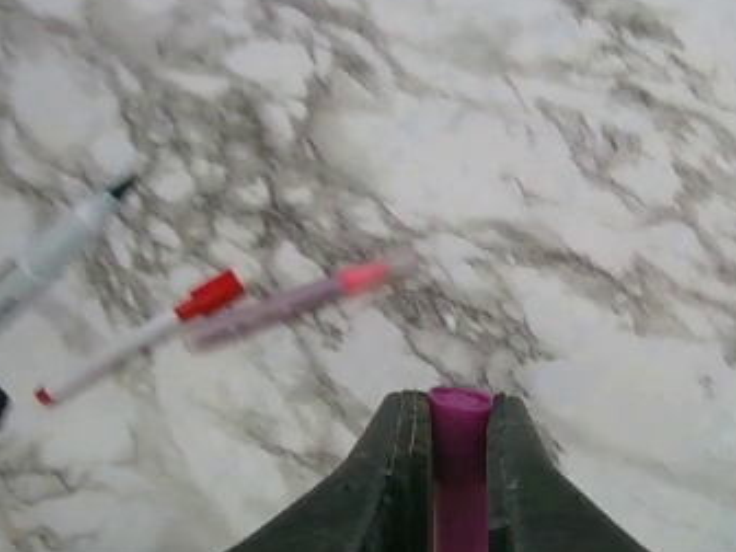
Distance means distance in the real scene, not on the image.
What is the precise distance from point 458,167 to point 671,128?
0.124 metres

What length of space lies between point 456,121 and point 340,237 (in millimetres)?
99

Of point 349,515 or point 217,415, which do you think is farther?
point 217,415

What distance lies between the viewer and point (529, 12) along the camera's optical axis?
530 millimetres

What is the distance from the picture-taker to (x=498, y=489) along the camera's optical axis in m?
0.098

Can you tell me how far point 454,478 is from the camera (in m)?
0.143

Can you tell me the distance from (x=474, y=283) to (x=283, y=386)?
0.349 ft

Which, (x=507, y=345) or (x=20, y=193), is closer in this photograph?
(x=507, y=345)

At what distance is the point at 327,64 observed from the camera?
0.521 m

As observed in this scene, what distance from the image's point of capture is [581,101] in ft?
1.603

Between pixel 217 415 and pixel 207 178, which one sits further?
pixel 207 178

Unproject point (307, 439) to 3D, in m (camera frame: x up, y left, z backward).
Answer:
(-0.075, 0.027, -0.401)

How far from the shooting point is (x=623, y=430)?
15.16 inches

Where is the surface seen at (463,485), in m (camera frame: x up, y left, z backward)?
(-0.035, -0.016, -0.144)

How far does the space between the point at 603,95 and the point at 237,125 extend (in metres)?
0.210

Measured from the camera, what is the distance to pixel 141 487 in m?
0.398

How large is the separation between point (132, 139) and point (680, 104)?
1.022 feet

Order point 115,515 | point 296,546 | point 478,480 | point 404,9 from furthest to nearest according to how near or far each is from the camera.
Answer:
1. point 404,9
2. point 115,515
3. point 478,480
4. point 296,546

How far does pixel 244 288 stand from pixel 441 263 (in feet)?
0.324

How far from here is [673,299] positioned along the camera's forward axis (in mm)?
417

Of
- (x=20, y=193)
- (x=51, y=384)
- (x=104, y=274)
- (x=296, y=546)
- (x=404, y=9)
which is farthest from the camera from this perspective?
(x=404, y=9)

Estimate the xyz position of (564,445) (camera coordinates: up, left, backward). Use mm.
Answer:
(-78, -90, -385)

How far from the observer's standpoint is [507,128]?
0.484 meters
